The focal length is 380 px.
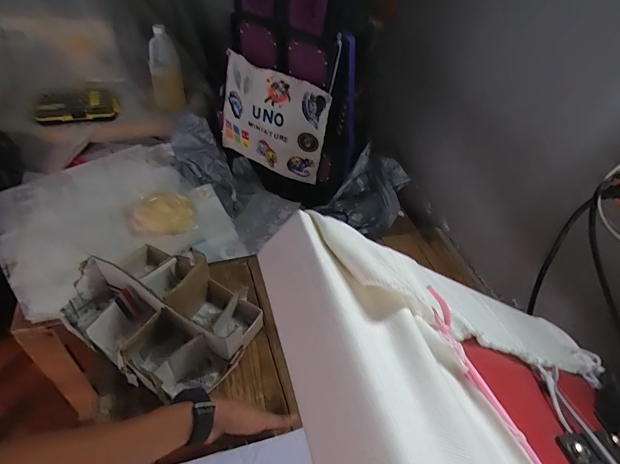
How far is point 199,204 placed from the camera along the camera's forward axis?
1.057m

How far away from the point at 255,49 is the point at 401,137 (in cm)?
49.2

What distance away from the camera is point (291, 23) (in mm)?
754

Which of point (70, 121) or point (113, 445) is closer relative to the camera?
point (113, 445)

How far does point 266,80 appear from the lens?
2.765ft

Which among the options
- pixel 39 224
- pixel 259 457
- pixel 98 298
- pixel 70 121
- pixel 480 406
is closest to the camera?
pixel 480 406

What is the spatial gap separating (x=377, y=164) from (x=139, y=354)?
75.1 cm

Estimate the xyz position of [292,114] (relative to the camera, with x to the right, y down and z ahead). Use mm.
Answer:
(-39, -270, 863)

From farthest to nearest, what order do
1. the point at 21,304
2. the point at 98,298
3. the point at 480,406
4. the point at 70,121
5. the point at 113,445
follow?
the point at 70,121 → the point at 21,304 → the point at 98,298 → the point at 113,445 → the point at 480,406

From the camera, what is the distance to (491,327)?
0.976 ft

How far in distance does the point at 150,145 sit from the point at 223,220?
13.82 inches

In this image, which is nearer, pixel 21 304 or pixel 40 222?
pixel 21 304

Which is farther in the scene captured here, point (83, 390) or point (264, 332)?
point (83, 390)

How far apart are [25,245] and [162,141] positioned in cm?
44.4

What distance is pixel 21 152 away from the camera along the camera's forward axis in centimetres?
103.6

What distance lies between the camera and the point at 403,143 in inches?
44.13

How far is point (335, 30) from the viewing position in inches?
28.90

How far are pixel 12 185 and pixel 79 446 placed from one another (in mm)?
920

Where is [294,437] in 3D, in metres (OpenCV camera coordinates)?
(-0.020, 0.261, 0.478)

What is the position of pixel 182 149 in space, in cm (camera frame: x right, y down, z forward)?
(-36.2, -23.5, 106.8)

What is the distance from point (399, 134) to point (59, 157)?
0.977 m

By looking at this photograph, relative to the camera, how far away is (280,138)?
0.918m

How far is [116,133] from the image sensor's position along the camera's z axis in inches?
42.93
